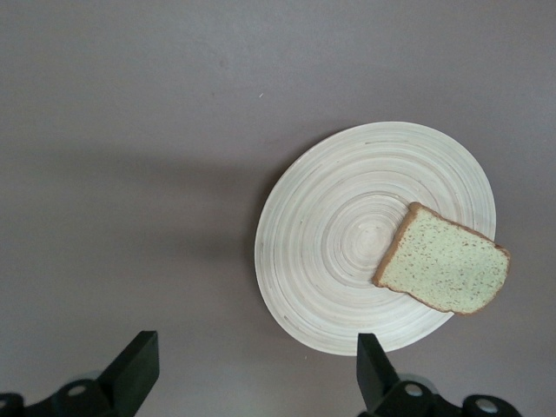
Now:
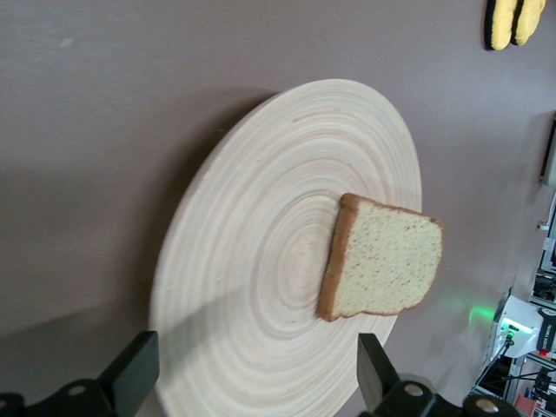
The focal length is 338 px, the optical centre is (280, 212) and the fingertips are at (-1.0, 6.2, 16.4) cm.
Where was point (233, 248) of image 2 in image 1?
[314, 207]
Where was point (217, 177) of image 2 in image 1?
[305, 164]
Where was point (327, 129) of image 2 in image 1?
[397, 153]
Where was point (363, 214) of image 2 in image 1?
[421, 218]
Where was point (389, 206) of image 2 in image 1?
[449, 220]
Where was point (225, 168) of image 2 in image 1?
[311, 160]
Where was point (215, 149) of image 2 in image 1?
[307, 150]
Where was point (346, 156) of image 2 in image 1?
[416, 175]
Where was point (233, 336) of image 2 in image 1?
[304, 259]
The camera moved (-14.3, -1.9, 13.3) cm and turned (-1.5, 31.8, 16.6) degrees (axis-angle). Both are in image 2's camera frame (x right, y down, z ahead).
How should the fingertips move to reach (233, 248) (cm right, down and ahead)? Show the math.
Match in image 1: (314, 207)
Lens distortion: small
Corrected for the turn = (314, 207) rotated by (1.5, -31.8, -16.6) degrees = (113, 216)
Parallax in x = 113 − 233 = -120 px
Pixels from centre = 113 − 280 = -167 px
Depth = (focal length × move right − pixels from centre × move ahead) ÷ parallax = (338 × (-14.3) − (-167) × 13.3) ÷ (-120) = (-4833.4 − (-2221.1)) ÷ (-120) = -2612.3 ÷ (-120) = 21.8 cm
Right of the camera = (x − centre x) × depth ÷ focal length = (233 − 280) × 21.8 ÷ 338 = -3.0 cm
Down from the camera = (y − centre y) × depth ÷ focal length = (248 − 212) × 21.8 ÷ 338 = 2.3 cm
Offset = (right, down, depth) − fingertips = (-3.0, 2.3, 21.8) − (-1.0, 6.2, 16.4) = (-2.0, -3.9, 5.4) cm
Would the fingertips close on that exact spot? no
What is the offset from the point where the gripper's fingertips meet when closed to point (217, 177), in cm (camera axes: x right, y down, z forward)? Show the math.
Match in image 1: (305, 164)
Lens distortion: small
Corrected for the turn = (305, 164) rotated by (1.5, -31.8, -16.6) degrees = (86, 172)
Parallax in x = 86 − 217 = -131 px
Pixels from centre = 86 − 280 = -194 px
Depth = (focal length × move right − pixels from centre × move ahead) ÷ parallax = (338 × (-14.3) − (-194) × 13.3) ÷ (-131) = (-4833.4 − (-2580.2)) ÷ (-131) = -2253.2 ÷ (-131) = 17.2 cm
Right of the camera = (x − centre x) × depth ÷ focal length = (217 − 280) × 17.2 ÷ 338 = -3.2 cm
Down from the camera = (y − centre y) × depth ÷ focal length = (177 − 212) × 17.2 ÷ 338 = -1.8 cm
Offset = (right, down, depth) − fingertips = (-3.2, -1.8, 17.2) − (-1.0, 6.2, 16.4) = (-2.2, -8.0, 0.8) cm
Would the fingertips close on that exact spot? no
